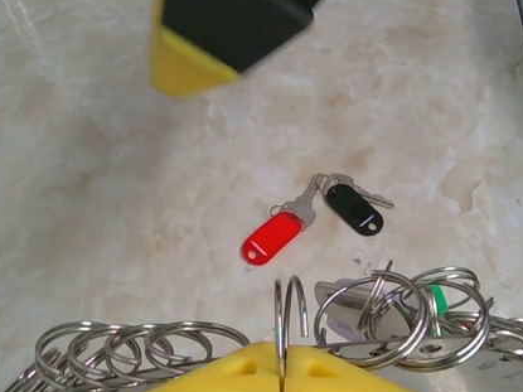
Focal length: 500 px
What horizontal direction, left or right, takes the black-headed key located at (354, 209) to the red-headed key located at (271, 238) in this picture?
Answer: left
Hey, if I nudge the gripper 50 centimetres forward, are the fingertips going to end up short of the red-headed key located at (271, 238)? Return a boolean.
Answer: false
